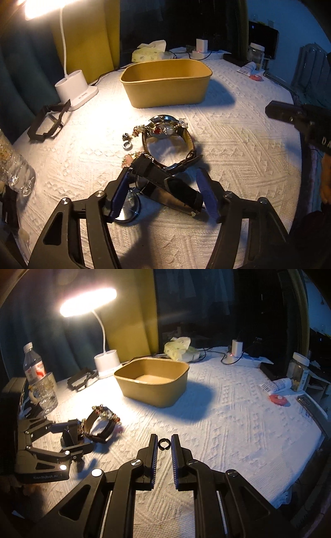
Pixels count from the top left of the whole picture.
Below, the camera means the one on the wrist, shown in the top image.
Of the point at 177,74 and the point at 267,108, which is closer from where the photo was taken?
the point at 267,108

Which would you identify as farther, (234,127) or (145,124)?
(234,127)

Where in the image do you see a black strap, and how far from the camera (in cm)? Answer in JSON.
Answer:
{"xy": [173, 186], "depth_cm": 9.4}

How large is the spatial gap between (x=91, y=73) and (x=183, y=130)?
1.248 ft

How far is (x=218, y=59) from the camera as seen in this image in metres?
0.423

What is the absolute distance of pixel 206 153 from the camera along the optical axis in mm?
153

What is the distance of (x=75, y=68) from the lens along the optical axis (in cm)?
28.4

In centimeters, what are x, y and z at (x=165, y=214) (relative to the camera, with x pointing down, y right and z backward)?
(7.7, 0.1, -10.8)

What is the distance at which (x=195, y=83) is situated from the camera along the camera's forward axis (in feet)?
0.607

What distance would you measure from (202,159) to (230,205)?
88 millimetres

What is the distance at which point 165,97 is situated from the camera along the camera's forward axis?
20.6 cm

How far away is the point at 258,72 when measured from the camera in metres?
0.343

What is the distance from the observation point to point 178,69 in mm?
267

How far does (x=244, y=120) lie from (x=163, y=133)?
14.7 cm

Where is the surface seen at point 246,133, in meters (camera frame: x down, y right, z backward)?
(-0.003, 0.129, -0.169)

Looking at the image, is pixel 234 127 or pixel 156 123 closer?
pixel 156 123

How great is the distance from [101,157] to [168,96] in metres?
0.141

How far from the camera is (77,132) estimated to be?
0.642ft
